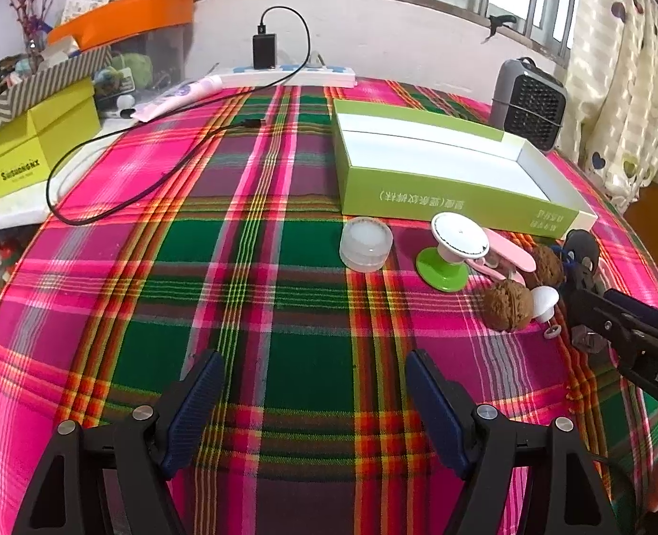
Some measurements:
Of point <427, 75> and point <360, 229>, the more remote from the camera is point <427, 75>.
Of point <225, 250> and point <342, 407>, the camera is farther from point <225, 250>.
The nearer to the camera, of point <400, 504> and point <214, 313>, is point <400, 504>.
